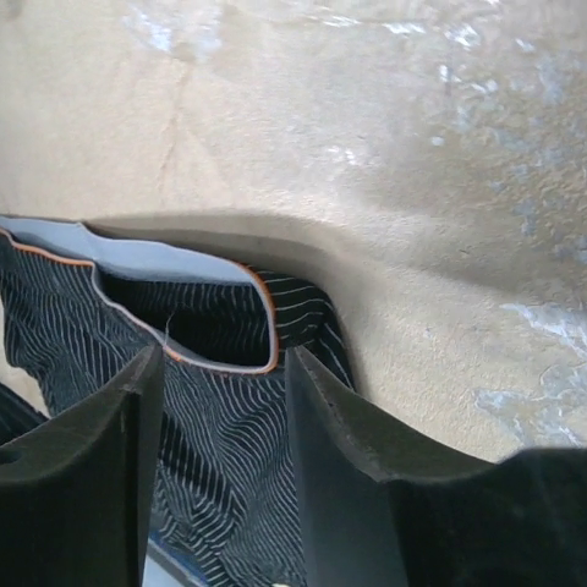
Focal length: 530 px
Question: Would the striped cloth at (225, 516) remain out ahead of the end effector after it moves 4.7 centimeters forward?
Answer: No.

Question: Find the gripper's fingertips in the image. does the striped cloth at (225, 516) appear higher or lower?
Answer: Lower.

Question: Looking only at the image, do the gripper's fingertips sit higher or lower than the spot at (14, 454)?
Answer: Higher.

